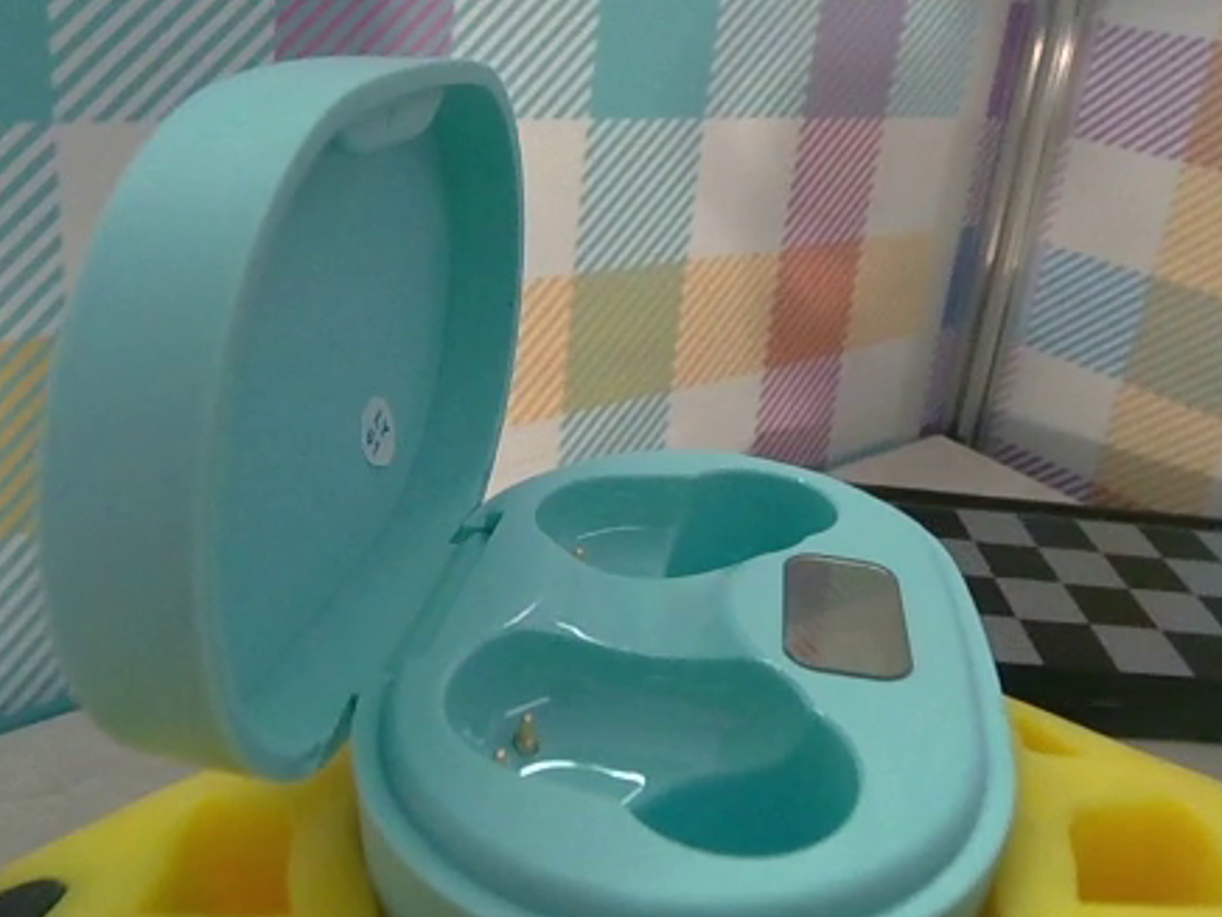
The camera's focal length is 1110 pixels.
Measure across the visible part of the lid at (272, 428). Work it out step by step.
Actual size ≈ 3.9 cm
Edge pixels: (214, 764), (336, 60)
Apparent size = √((336 - 214)² + (764 - 60)²) = 714 px
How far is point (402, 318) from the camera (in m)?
0.091
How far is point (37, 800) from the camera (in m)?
0.434
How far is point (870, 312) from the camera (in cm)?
84.4
